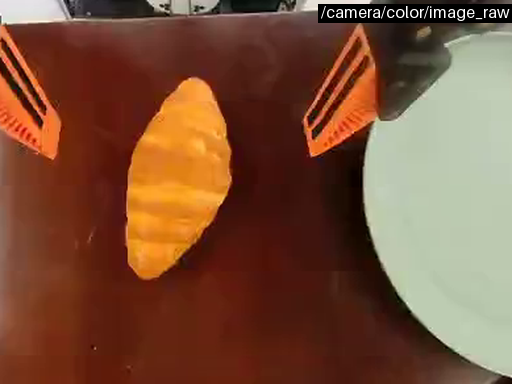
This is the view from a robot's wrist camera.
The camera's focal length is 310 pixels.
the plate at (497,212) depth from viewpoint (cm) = 26.4
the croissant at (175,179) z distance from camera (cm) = 18.5
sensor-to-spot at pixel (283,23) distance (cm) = 27.3
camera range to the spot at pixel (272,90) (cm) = 26.0
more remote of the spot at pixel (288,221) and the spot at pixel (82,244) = spot at pixel (288,221)
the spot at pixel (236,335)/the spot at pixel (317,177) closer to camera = spot at pixel (236,335)
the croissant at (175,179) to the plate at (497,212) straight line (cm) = 23.2
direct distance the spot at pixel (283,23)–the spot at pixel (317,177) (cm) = 12.9
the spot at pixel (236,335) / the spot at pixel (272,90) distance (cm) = 18.7
